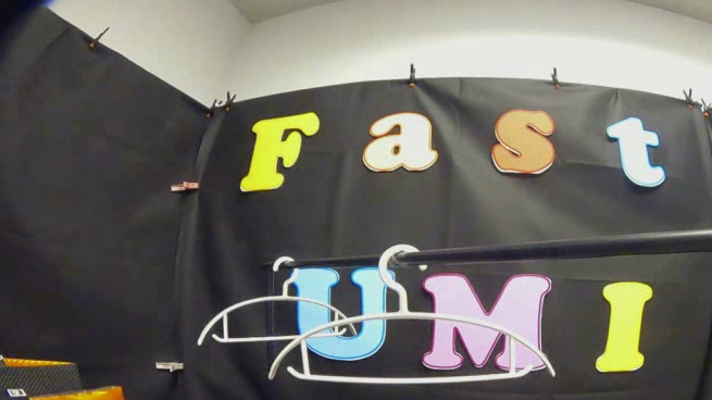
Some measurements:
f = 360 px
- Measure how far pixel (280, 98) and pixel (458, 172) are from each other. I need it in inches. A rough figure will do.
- roughly 30 inches
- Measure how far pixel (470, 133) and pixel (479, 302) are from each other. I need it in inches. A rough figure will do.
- roughly 24 inches
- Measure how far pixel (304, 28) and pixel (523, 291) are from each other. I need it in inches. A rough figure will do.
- roughly 71 inches
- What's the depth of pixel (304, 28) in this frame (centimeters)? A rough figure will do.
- roughly 172 centimeters
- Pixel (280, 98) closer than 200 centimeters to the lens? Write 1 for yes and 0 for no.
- 1
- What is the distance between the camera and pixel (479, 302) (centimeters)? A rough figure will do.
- roughly 85 centimeters
